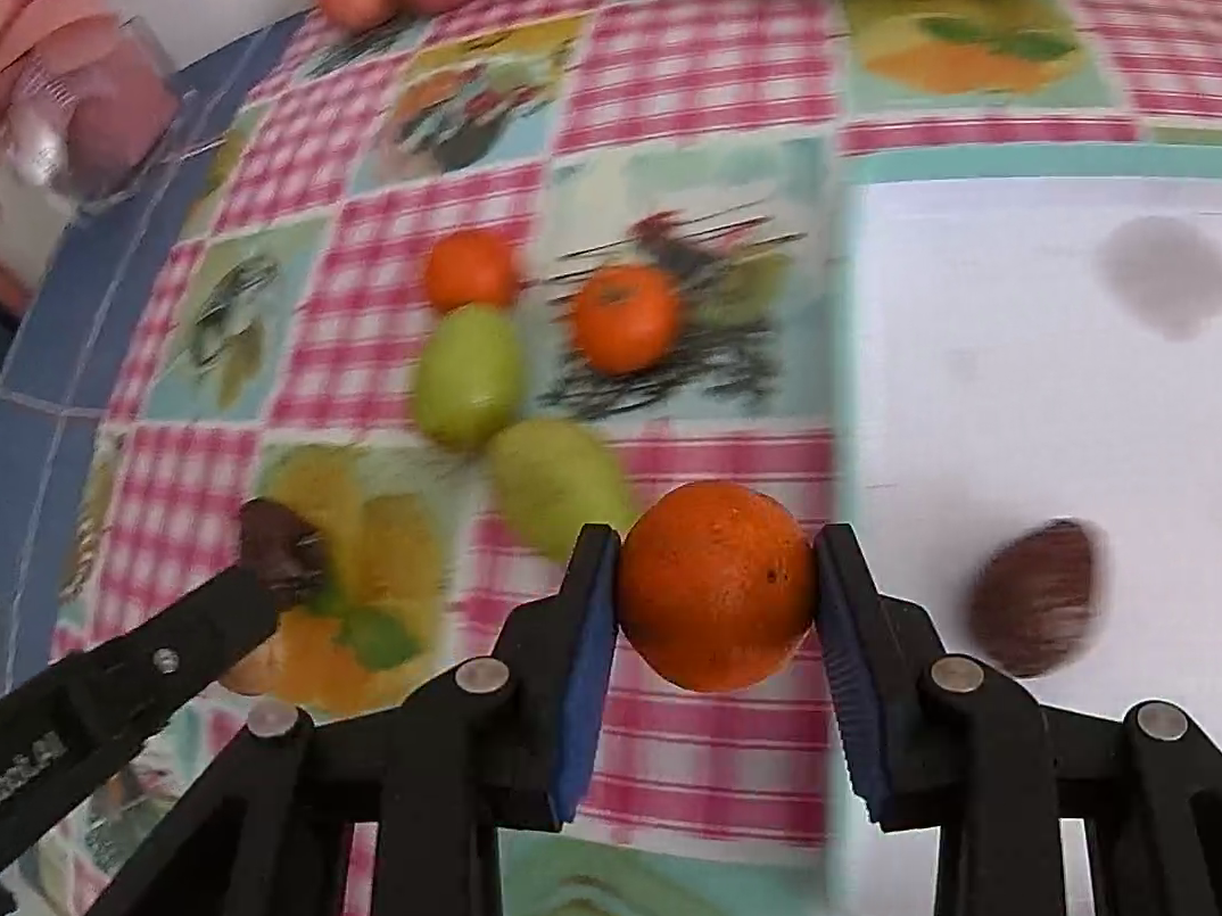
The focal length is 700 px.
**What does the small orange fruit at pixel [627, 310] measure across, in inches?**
1.4

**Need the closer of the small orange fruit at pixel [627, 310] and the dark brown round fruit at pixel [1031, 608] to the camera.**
dark brown round fruit

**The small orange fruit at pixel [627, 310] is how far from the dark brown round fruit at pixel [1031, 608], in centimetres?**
14.3

